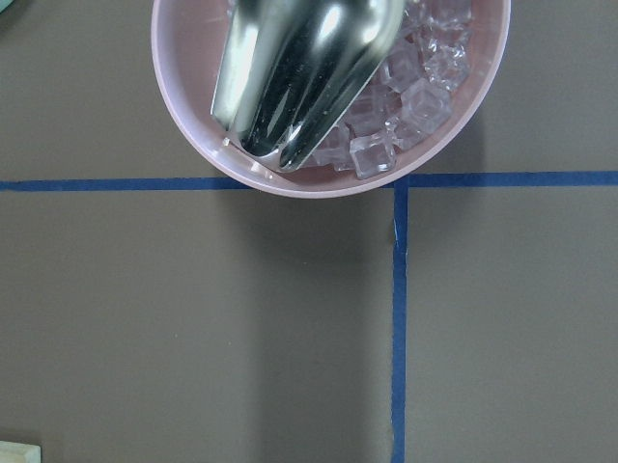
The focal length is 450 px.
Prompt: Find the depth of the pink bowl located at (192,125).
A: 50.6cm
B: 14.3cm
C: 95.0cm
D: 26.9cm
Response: D

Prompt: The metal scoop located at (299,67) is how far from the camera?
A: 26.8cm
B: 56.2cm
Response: A

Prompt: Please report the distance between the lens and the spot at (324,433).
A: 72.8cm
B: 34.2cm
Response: B

